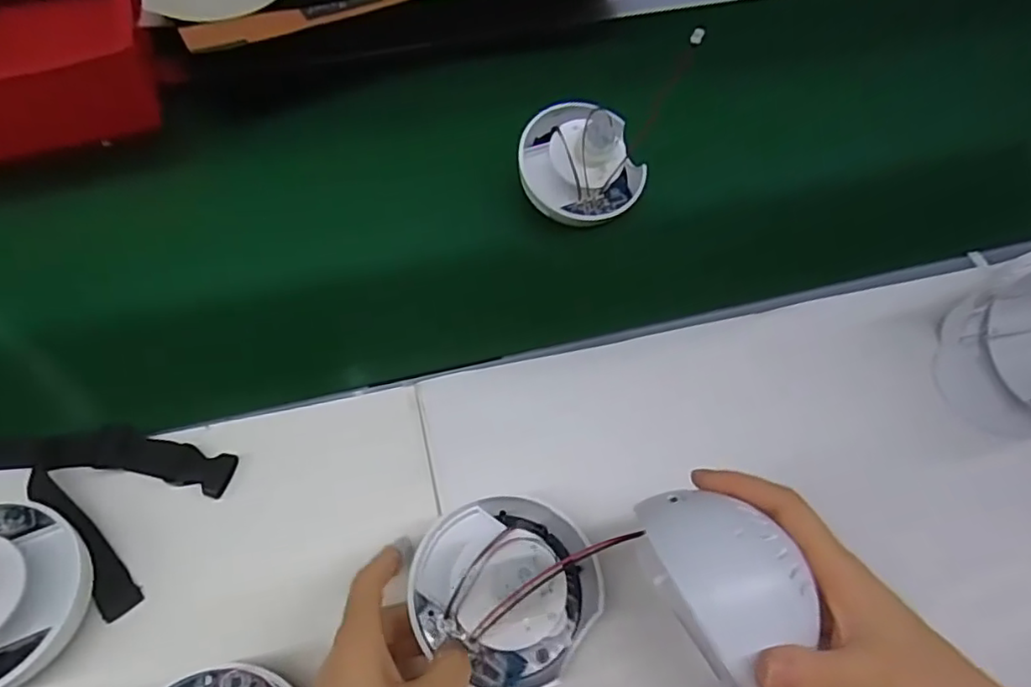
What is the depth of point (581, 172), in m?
0.48
